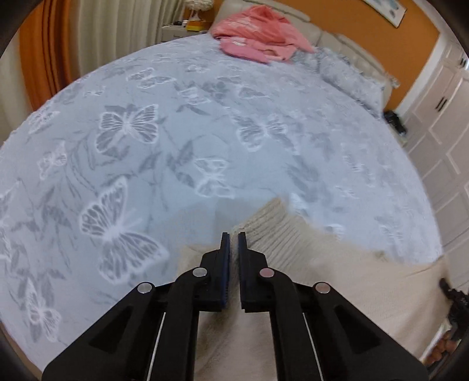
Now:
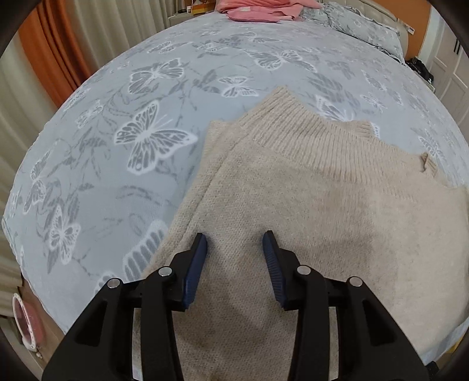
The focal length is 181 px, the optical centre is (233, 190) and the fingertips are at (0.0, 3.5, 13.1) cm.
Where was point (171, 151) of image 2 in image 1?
[143, 265]
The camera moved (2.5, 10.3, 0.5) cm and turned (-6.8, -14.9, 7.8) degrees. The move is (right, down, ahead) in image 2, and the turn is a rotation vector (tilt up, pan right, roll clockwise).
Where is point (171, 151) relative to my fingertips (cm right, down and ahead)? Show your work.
Match in image 1: (143, 265)
Lens distortion: too large to triangulate
Depth by eye ≈ 17.2 cm
Right of the camera ≈ -6.3 cm
Down from the camera ≈ -4.0 cm
Offset = (right, down, depth) − fingertips = (-6.3, -4.0, 17.2) − (0.0, 3.5, 13.1) = (-6.3, -7.5, 4.1) cm
Between the fingers? no
